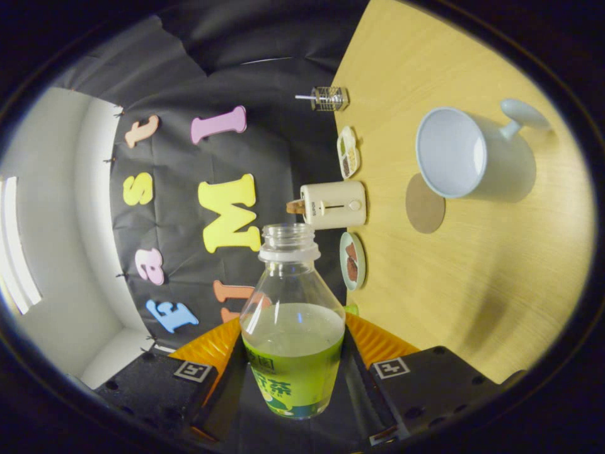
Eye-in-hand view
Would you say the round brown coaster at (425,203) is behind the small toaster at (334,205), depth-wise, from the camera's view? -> no
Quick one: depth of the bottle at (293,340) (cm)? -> 9.0 cm
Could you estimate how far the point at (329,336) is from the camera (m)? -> 0.096 m
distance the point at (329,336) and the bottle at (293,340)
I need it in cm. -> 2.1 cm
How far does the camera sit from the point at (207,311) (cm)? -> 90.2 cm
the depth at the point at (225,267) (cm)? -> 86.0 cm
